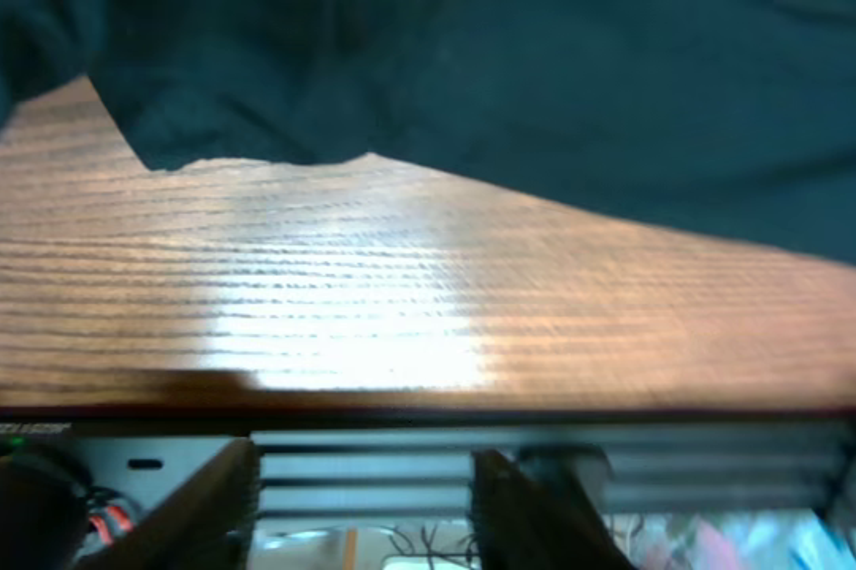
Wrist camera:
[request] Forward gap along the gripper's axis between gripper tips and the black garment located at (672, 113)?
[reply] 14.9 centimetres.
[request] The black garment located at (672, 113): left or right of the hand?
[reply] Right.
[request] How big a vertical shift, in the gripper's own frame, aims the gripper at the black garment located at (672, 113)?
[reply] 4.4 centimetres up.
